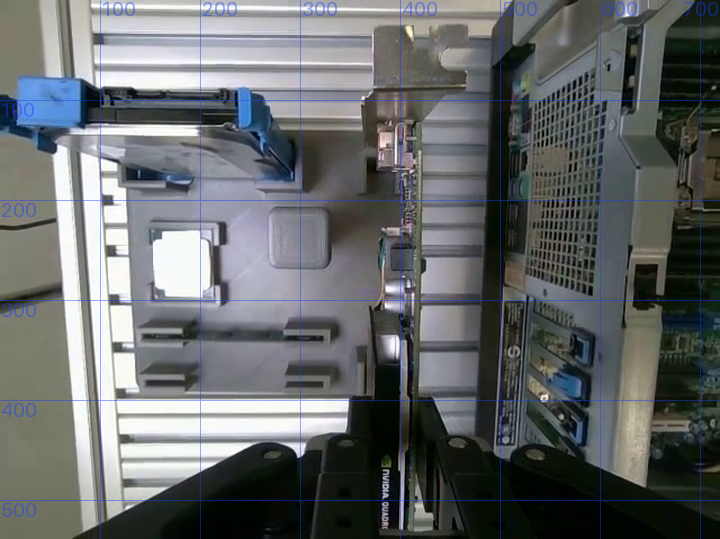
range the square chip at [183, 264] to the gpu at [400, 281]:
8.8 inches.
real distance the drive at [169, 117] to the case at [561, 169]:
7.9 inches.
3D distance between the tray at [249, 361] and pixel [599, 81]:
11.6 inches.
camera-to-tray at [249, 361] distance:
13.9 inches.
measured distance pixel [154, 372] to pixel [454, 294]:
9.4 inches.
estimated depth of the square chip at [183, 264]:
13.0 inches.
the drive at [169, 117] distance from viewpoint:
7.4 inches.
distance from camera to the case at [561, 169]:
9.7 inches.
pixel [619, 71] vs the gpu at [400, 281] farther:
Pixel [619, 71].
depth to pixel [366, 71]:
13.1 inches.
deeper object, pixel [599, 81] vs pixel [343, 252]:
Pixel [343, 252].
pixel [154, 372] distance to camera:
13.1 inches.
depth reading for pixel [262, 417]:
14.5 inches.
